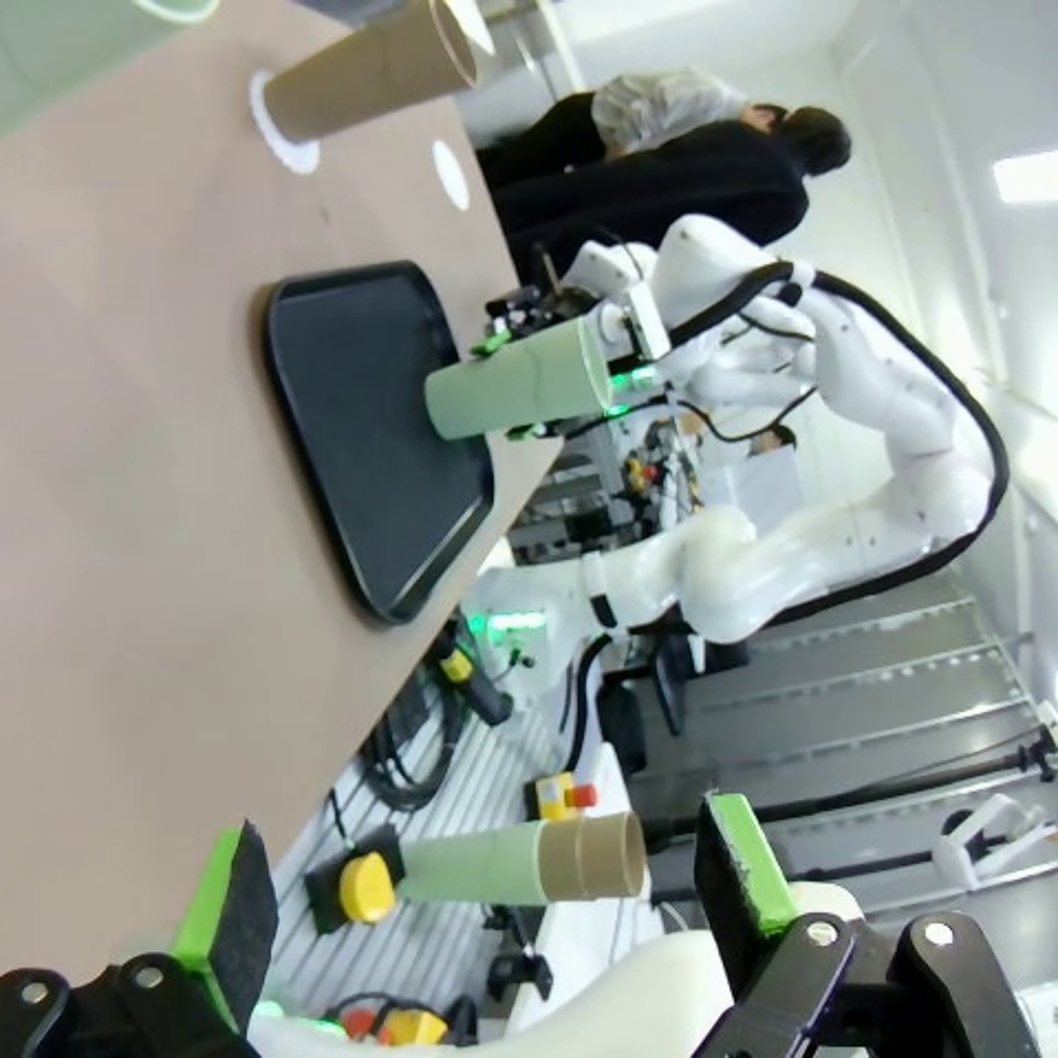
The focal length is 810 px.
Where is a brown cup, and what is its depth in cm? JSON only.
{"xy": [375, 82], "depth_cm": 53.5}
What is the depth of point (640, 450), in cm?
263.5
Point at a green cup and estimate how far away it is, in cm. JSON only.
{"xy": [523, 389], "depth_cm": 69.5}
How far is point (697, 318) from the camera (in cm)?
81.5
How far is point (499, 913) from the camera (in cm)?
95.1
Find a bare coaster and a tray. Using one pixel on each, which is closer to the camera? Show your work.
Bare coaster: at (450, 175), depth ≈ 98.3 cm
Tray: at (364, 430), depth ≈ 61.7 cm
Compare the depths: 61.7 < 98.3
Closer: tray
